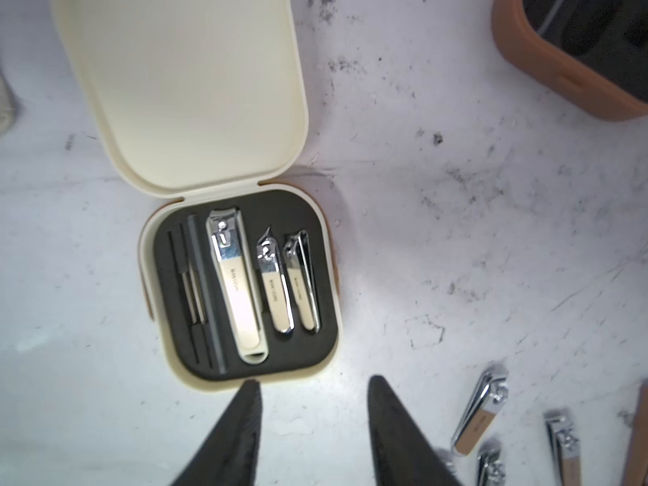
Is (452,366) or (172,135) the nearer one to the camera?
(172,135)

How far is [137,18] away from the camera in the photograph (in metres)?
0.125

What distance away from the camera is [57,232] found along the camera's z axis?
167 millimetres

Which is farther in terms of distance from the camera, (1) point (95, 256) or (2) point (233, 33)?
(1) point (95, 256)

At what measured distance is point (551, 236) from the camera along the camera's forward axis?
0.549 feet

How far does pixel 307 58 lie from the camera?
154 millimetres

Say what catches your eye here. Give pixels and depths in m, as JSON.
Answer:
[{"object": "white marble tabletop", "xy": [475, 210], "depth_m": 0.165}, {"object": "cream rounded-square hinged case", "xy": [188, 84], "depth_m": 0.133}]

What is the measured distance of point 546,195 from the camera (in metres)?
0.164

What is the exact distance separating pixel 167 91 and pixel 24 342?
187mm

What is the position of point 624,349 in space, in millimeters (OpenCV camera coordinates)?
(183, 60, 176)

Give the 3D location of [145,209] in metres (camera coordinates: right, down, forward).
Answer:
(-0.112, -0.020, 0.165)

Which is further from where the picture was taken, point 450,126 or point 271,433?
point 271,433

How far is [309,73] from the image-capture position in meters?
0.155

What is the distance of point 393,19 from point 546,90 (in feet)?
0.307

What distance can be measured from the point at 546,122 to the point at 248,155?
16.8 centimetres

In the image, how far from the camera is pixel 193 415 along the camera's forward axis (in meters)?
0.182

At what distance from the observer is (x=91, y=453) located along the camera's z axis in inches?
7.31

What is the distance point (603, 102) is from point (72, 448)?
0.381m
